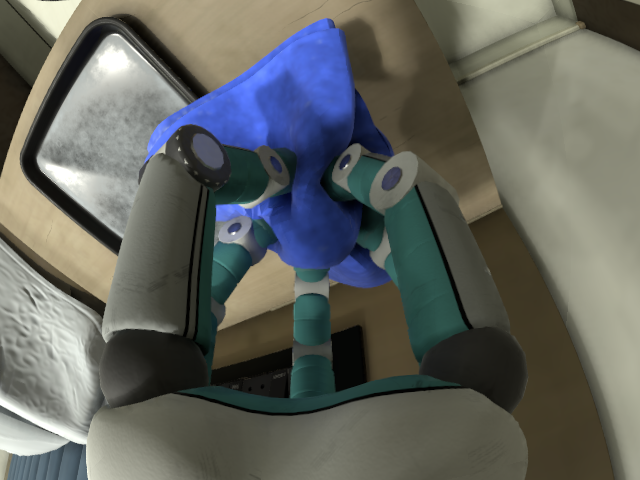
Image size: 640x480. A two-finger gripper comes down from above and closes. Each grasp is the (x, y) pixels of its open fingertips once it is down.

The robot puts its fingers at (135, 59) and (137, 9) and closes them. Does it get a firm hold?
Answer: No

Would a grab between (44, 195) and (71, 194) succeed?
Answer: No

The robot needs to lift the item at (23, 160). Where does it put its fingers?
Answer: [[41, 87], [65, 112]]

